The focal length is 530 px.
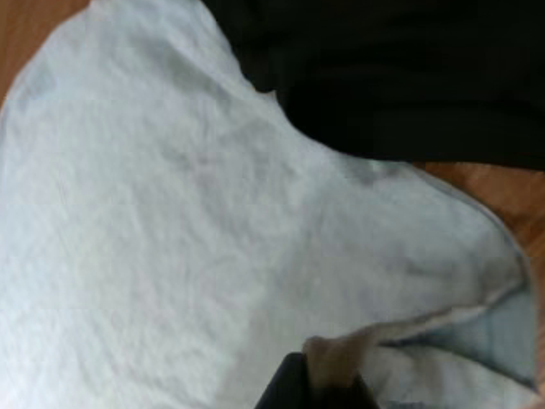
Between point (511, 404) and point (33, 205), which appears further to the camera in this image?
point (33, 205)

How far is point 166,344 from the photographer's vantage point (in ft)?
1.089

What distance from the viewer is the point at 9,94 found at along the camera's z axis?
39.6cm

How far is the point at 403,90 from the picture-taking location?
0.208 m

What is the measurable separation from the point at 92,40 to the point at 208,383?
0.681ft

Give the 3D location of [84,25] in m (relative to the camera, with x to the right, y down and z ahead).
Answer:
(-0.107, -0.103, 0.310)

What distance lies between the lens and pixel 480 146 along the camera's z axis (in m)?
0.193

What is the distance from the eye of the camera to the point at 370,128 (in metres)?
0.219

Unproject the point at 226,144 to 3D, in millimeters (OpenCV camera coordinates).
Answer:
(-23, -31, 277)

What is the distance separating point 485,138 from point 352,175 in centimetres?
6.0

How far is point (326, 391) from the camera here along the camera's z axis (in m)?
0.078

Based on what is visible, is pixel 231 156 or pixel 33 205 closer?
pixel 231 156

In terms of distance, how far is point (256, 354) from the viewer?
285mm

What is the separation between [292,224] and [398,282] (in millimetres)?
60

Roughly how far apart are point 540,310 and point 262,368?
0.478 feet

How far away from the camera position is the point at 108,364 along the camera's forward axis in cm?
37.3

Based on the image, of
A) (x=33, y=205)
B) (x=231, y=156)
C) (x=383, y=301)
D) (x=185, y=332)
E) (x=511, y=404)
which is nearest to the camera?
(x=511, y=404)
